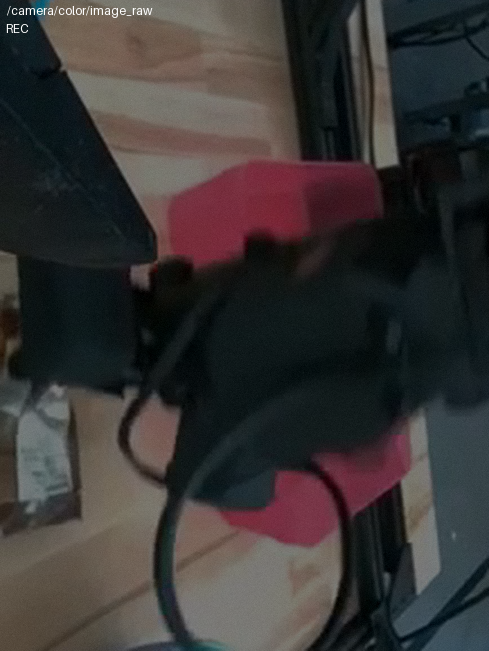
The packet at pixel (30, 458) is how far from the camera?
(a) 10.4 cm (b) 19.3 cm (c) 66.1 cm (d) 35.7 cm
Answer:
d
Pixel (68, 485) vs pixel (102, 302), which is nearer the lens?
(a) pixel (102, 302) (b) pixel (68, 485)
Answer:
a
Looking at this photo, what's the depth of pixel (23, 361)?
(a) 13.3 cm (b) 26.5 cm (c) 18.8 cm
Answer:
b
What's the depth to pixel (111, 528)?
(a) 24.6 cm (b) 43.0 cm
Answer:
b
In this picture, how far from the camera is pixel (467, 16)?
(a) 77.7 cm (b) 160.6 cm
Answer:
b
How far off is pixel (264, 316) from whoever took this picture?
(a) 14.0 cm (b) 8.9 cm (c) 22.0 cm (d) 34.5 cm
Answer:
c
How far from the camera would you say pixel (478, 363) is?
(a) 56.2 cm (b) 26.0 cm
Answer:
b
